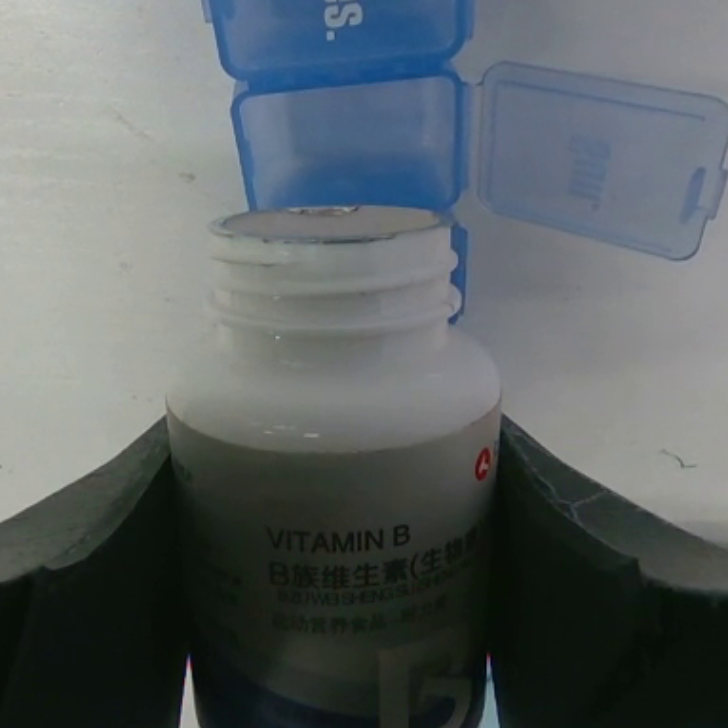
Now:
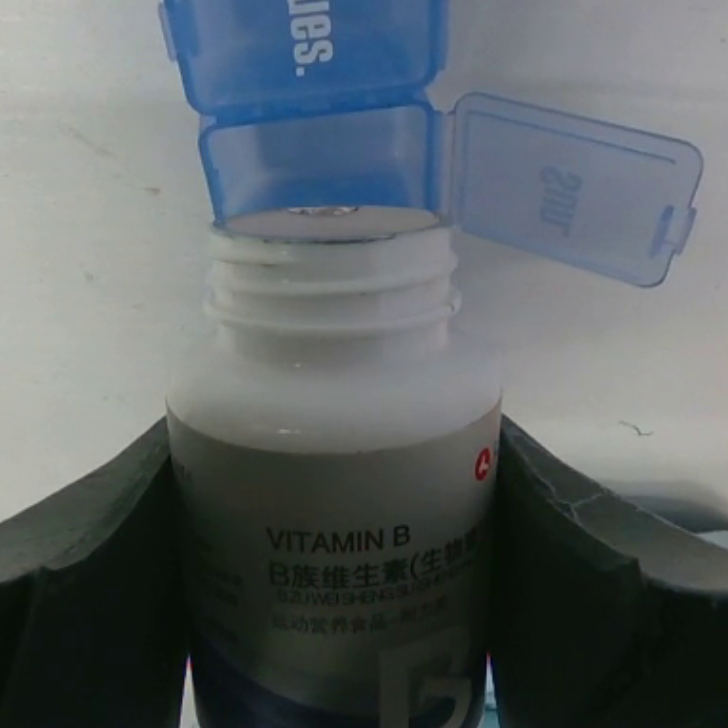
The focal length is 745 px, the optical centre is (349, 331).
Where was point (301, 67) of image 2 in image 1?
[331, 31]
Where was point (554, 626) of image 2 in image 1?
on the gripper
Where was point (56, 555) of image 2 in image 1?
on the gripper
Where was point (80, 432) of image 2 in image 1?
[108, 434]
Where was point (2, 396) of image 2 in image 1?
[34, 391]
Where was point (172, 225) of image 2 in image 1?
[205, 213]
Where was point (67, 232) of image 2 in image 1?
[104, 218]
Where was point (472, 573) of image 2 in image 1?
on the gripper
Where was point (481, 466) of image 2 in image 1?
on the gripper
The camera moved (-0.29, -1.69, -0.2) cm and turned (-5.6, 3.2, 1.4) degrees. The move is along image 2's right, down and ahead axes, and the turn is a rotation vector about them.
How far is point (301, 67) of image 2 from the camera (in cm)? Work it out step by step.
Same point in image 1: (331, 31)
Lens distortion: small
Without the rotation = (331, 31) rotated by (5.6, -3.2, -1.4) degrees = (279, -57)
Shift in y = -57 − 67 = -124 px
Pixels from centre = -57 − 331 = -388 px
Depth = (focal length × move down − pixels from centre × move ahead) ÷ shift = (745 × (-1.69) − (-388) × (-0.2)) ÷ (-124) = (-1259.05 − 77.6) ÷ (-124) = -1336.65 ÷ (-124) = 10.8 cm
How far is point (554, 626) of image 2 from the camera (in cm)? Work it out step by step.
Same point in image 1: it moves with the camera, so can't triangulate
Depth by eye ≈ 8.5 cm
